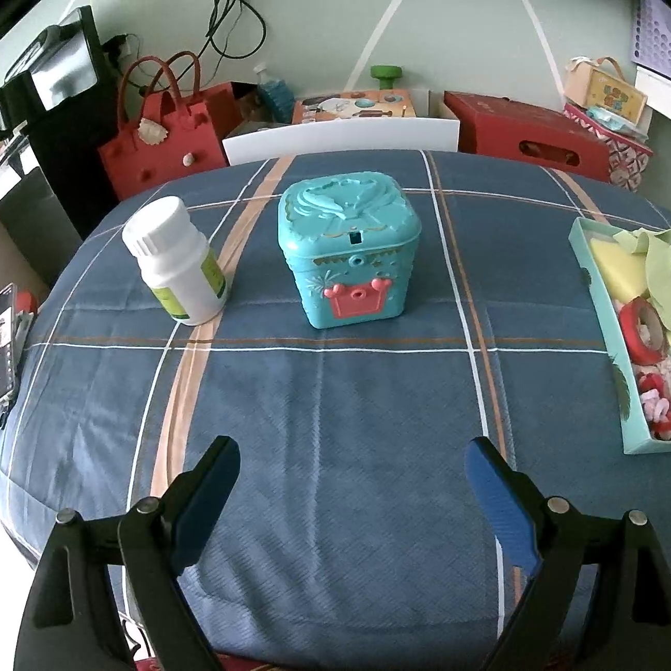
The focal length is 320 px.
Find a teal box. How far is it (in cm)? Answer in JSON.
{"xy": [349, 253], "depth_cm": 16.6}
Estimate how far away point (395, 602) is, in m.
0.13
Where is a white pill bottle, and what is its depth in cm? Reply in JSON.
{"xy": [176, 261], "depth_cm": 19.2}
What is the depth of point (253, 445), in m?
0.18
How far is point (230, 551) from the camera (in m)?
0.15
